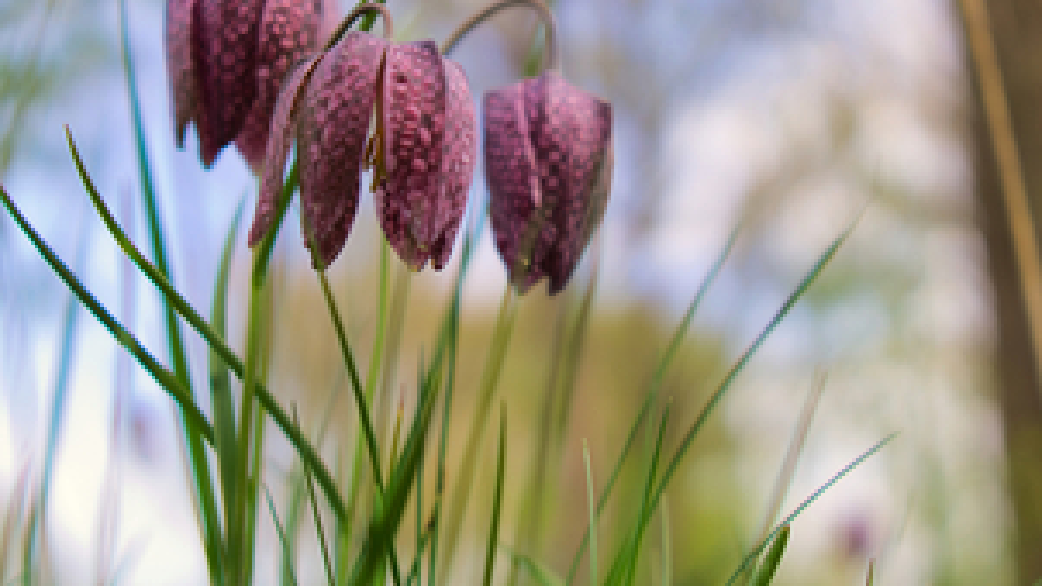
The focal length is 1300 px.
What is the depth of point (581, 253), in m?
0.237
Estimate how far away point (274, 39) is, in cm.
23.2
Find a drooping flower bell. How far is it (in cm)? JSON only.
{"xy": [543, 163], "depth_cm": 23.5}
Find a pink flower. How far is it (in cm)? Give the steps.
Pixel: (377, 136)
Endpoints: (329, 263), (381, 8)
Apparent size = √((381 - 329)² + (263 - 8)²) = 260 px
Physical size ≈ 4.1 cm
Depth = focal length · physical size / apparent size = 1300 · 4.1 / 260 = 20.5 cm
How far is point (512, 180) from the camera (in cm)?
23.3
